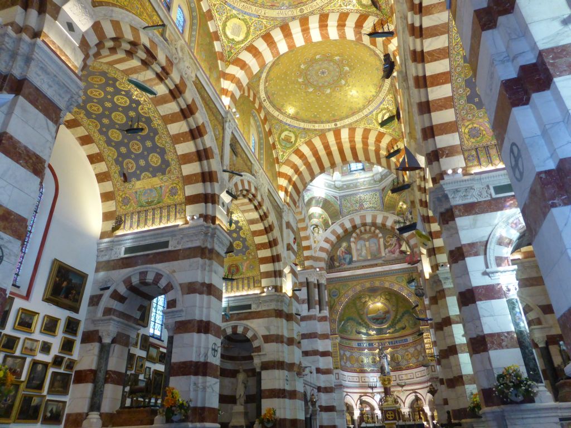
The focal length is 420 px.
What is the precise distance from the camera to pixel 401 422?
66.1 feet

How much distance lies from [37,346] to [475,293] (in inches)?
339

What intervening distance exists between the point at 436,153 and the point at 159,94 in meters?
6.33

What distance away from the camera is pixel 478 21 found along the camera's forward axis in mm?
4113

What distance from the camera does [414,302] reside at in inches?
926

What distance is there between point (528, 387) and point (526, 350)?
72cm

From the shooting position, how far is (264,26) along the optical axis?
1258 centimetres

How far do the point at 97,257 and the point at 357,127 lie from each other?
1075 cm

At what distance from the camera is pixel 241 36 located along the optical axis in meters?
12.5

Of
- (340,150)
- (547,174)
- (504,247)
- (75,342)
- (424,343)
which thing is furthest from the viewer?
(424,343)

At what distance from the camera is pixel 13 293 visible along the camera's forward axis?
823cm

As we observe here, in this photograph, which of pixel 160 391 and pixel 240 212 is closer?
pixel 160 391

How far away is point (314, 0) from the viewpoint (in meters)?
12.3

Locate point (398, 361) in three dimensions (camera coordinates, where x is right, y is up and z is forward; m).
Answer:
(6.68, -8.71, 24.45)

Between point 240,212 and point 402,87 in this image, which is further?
point 240,212

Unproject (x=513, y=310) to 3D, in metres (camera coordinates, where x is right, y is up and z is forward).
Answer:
(3.91, -1.65, 7.11)

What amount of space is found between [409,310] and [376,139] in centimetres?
1292

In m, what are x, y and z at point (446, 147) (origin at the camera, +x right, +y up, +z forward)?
(3.35, 1.37, 8.62)

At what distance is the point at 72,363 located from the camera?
920cm

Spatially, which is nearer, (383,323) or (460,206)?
(460,206)

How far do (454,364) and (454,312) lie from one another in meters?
1.36

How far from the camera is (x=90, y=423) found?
8.59m

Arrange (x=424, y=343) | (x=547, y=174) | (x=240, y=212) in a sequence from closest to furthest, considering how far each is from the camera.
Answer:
(x=547, y=174), (x=240, y=212), (x=424, y=343)
